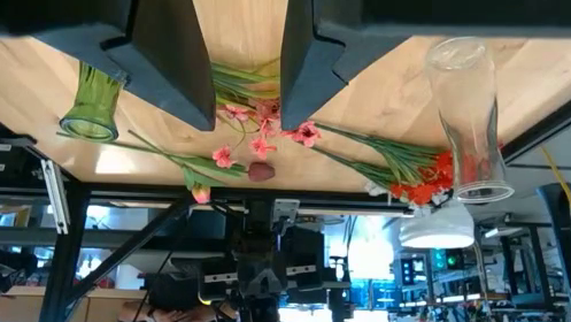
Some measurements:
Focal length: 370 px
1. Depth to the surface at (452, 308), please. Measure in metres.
4.13 meters
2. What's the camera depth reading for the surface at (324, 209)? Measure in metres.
0.84 meters
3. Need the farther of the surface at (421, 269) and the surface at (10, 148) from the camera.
the surface at (421, 269)
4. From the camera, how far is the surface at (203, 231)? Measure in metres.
1.38 meters
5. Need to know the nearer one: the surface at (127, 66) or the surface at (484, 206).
the surface at (127, 66)
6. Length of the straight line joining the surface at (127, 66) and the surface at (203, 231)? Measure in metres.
1.37 meters
